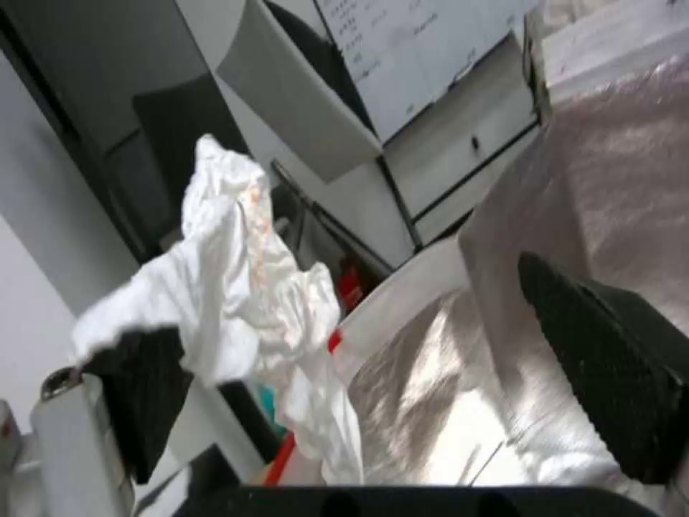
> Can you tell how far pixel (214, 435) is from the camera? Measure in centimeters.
85.4
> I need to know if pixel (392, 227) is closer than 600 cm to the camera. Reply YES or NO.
YES
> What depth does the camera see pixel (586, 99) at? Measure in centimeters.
23.3
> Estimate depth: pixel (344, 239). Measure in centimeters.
282.8
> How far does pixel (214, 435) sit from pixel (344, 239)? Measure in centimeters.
204.7
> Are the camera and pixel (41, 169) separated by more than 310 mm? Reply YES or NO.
YES
